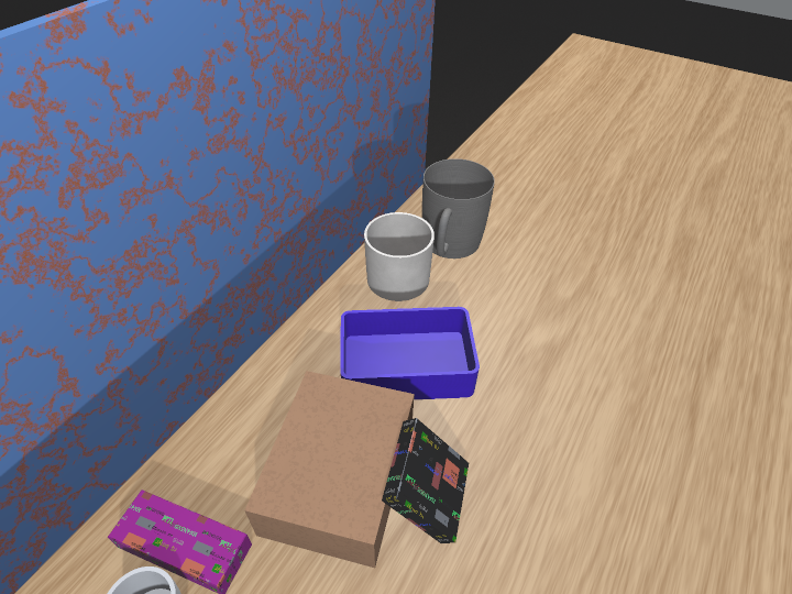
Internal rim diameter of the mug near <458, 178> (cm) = 8.4 cm
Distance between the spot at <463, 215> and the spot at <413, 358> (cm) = 18.4 cm
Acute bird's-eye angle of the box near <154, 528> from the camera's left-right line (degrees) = 21°
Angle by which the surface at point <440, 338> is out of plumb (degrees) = 88°
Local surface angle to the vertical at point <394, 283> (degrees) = 1°
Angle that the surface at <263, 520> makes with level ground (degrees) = 89°
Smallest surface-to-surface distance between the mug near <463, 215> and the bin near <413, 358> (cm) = 9.1 cm
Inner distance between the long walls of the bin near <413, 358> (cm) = 8.1 cm
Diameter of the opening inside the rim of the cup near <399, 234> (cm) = 7.5 cm
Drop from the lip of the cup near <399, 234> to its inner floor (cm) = 6.9 cm
